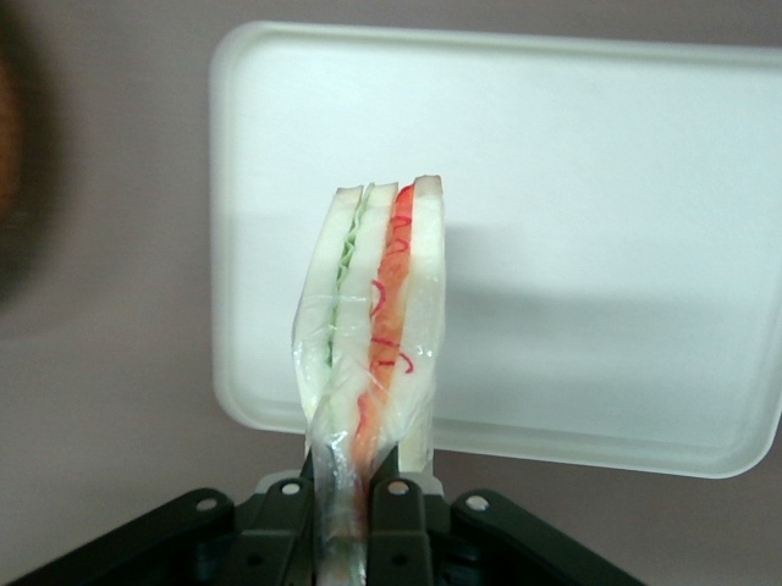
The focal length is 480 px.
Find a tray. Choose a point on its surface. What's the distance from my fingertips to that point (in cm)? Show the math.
Where the fingertips would meet: pixel (359, 451), depth ≈ 16.3 cm
Tray: pixel (587, 160), depth ≈ 29.0 cm
Ahead = object depth - fingertip depth = 29.0 - 16.3 = 12.7 cm
Right of the fingertips ≈ 13.1 cm
Down from the fingertips ≈ -13.8 cm
Total distance = sqrt(ahead^2 + right^2 + down^2) = sqrt(12.7^2 + 13.1^2 + (-13.8)^2) = 22.9 cm
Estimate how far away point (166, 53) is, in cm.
29.8
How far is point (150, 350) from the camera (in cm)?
34.6
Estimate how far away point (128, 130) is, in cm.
31.1
